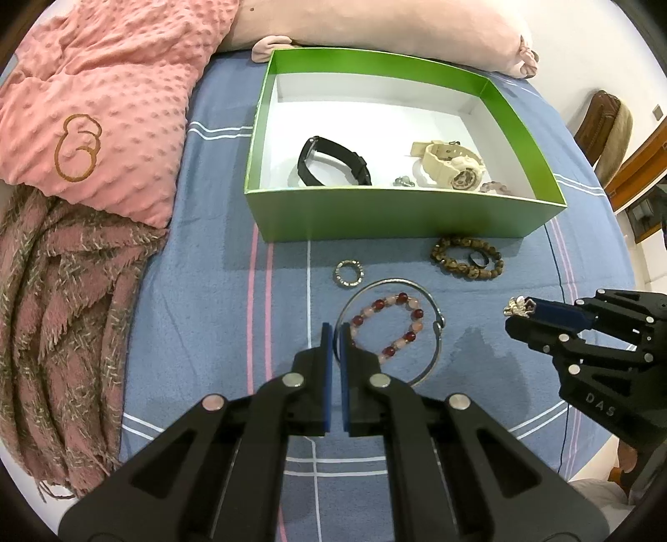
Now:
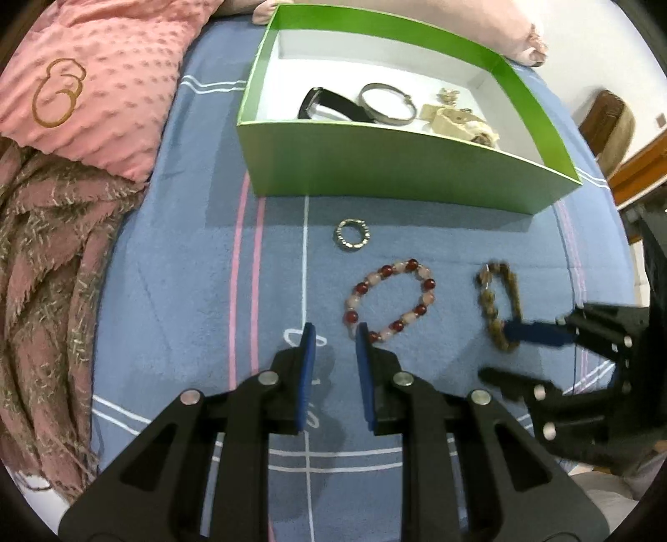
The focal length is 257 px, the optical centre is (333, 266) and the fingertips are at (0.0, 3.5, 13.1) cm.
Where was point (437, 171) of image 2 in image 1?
[421, 215]
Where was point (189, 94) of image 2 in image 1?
[197, 141]
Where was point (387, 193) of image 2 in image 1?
[380, 234]
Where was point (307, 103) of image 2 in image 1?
[305, 154]
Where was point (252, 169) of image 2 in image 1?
[260, 223]
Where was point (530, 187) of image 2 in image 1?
[514, 216]
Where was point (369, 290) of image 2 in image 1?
[364, 322]
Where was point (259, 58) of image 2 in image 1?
[260, 110]
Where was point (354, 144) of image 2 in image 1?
[347, 203]
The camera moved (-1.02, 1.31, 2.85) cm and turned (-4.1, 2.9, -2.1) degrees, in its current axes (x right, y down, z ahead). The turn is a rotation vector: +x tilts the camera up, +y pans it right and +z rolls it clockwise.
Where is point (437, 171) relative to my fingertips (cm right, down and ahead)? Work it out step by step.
In image 1: (421, 215)
Lens distortion: too large to triangulate
Estimated depth: about 14.7 cm
Right of the camera: about 6.7 cm
Down from the camera: about -6.1 cm
Offset = (right, down, depth) - fingertips = (6.7, -6.1, 14.7) - (0.0, 3.5, 13.1) = (6.7, -9.6, 1.6) cm
Between the fingers? no
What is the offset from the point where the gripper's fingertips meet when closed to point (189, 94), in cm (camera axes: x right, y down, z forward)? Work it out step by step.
In image 1: (197, 141)
Lens distortion: too large to triangulate
Estimated depth: about 18.4 cm
Right of the camera: about -14.5 cm
Down from the camera: about -17.4 cm
Offset = (right, down, depth) - fingertips = (-14.5, -17.4, 18.4) - (0.0, 3.5, 13.1) = (-14.5, -20.9, 5.3) cm
Between the fingers? no
